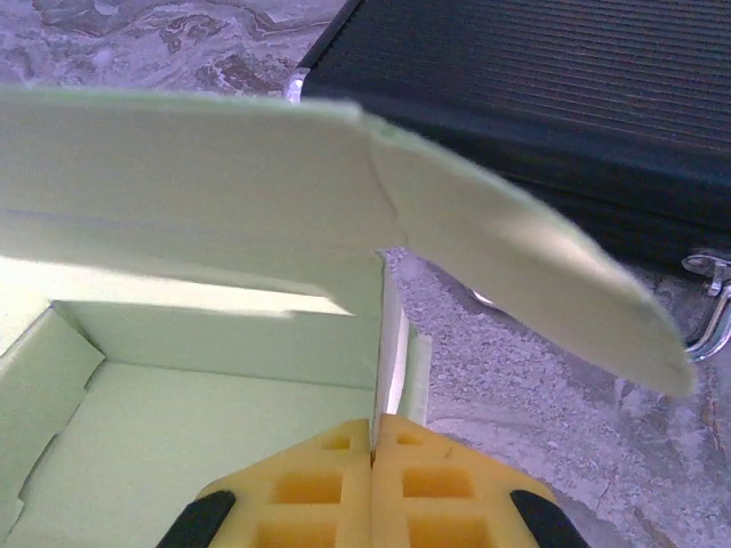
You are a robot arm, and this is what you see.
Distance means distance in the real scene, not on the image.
The straight-line distance between the spot at pixel x=483, y=61 and the spot at pixel x=693, y=469 is 6.9 inches.
The scene depth at the spot at pixel x=693, y=469 is 6.3 inches.
Of the two, the spot at pixel x=483, y=61 and the spot at pixel x=384, y=442, the one nearest the camera is the spot at pixel x=384, y=442.
Depth comparison of the spot at pixel x=509, y=494 and the spot at pixel x=439, y=32: the farther is the spot at pixel x=439, y=32.
Of the spot at pixel x=420, y=434 and the spot at pixel x=611, y=38, the one sitting further away is the spot at pixel x=611, y=38.
